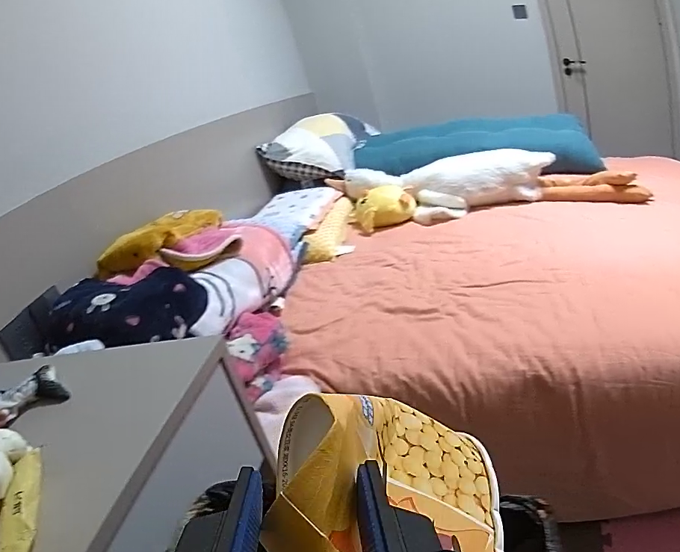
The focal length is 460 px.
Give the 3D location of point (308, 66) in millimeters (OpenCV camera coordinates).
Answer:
(-176, -1361, 2740)

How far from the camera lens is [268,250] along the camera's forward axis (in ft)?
3.584

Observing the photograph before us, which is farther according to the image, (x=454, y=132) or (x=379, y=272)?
(x=454, y=132)

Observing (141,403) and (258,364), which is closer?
(141,403)

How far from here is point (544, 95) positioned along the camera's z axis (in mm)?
2562

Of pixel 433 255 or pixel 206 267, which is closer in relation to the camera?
pixel 206 267

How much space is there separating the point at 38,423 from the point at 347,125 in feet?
6.331

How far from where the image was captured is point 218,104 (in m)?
1.595

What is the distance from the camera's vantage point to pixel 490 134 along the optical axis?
5.833 feet

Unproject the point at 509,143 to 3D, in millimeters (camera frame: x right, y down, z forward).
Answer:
(664, -547, 1685)

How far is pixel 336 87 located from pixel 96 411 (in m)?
2.732

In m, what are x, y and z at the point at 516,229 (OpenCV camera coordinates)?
(0.521, -0.153, 1.293)

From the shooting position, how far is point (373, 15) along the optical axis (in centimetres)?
256.1

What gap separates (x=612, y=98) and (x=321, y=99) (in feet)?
6.218

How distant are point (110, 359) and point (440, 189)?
1.272m

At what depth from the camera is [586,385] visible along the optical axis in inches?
28.62

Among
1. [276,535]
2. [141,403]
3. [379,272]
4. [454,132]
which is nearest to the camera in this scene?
[276,535]

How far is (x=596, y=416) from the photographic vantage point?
71.8 cm

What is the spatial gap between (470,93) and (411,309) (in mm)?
2165

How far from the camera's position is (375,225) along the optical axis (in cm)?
150.1

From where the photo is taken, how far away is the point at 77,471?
0.321 metres

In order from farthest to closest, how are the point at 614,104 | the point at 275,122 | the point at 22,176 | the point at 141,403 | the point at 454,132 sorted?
the point at 614,104, the point at 275,122, the point at 454,132, the point at 22,176, the point at 141,403

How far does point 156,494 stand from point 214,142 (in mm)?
1384
